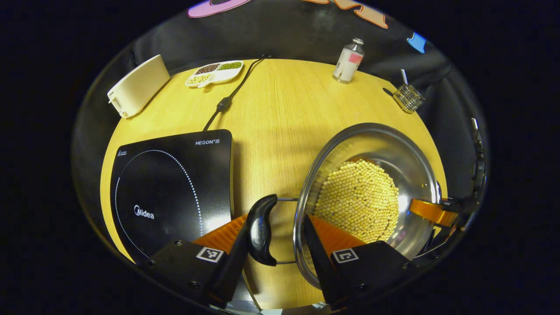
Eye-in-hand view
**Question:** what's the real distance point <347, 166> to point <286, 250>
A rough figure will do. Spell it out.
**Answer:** six inches

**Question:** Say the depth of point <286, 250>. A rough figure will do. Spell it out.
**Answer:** six inches

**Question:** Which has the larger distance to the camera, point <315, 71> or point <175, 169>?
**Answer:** point <315, 71>

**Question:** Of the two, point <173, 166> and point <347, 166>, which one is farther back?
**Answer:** point <347, 166>

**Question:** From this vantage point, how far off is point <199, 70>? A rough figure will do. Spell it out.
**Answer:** twelve inches

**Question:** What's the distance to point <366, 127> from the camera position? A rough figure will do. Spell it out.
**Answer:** six inches

